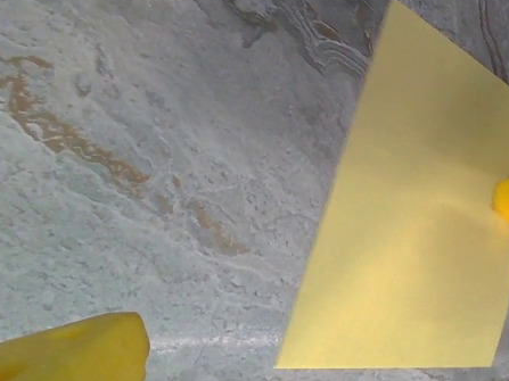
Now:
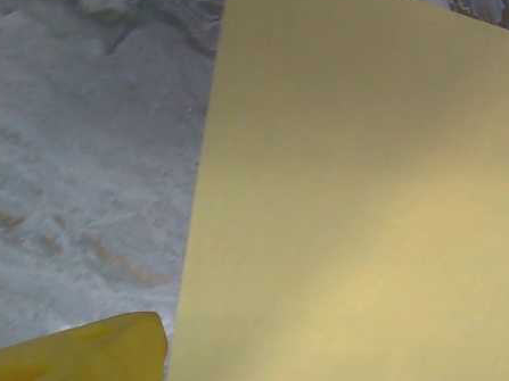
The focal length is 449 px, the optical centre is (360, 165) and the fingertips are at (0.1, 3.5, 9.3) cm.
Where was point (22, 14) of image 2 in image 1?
[191, 0]
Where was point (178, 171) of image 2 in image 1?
[273, 156]
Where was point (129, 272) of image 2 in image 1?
[219, 238]
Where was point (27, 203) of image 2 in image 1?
[156, 162]
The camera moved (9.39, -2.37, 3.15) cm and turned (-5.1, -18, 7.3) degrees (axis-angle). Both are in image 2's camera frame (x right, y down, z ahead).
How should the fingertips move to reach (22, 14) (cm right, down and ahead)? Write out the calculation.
In image 1: (191, 0)
Lens distortion: small
Without the rotation = (191, 0) rotated by (5.1, 18, -7.3) degrees = (315, -20)
Disparity in x = 315 - 22 = 293 px
Pixels from centre = 315 - 360 = -45 px
Depth = (focal length × move right - pixels from centre × move ahead) / disparity = (449 × 9.39 - (-45) × 3.15) / 293 = (4216.11 - (-141.75)) / 293 = 4357.86 / 293 = 14.9 cm
Right of the camera ≈ -11.4 cm
Down from the camera ≈ -5.1 cm
Offset = (right, down, depth) - fingertips = (-11.4, -5.1, 14.9) - (0.1, 3.5, 9.3) = (-11.5, -8.6, 5.6) cm
Between the fingers? no
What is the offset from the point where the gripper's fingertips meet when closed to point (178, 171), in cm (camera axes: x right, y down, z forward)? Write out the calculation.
In image 1: (273, 156)
Lens distortion: small
Without the rotation = (273, 156) rotated by (5.1, 18, -7.3) degrees = (412, 118)
Disparity in x = 412 - 178 = 234 px
Pixels from centre = 412 - 360 = 52 px
Depth = (focal length × move right - pixels from centre × move ahead) / disparity = (449 × 9.39 - 52 × 3.15) / 234 = (4216.11 - 163.8) / 234 = 4052.31 / 234 = 17.3 cm
Right of the camera = (x - centre x) × depth / focal length = (178 - 360) × 17.3 / 449 = -7.0 cm
Down from the camera = (y - centre y) × depth / focal length = (171 - 165) × 17.3 / 449 = 0.2 cm
Offset = (right, down, depth) - fingertips = (-7.0, 0.2, 17.3) - (0.1, 3.5, 9.3) = (-7.1, -3.3, 8.0) cm
Between the fingers? no
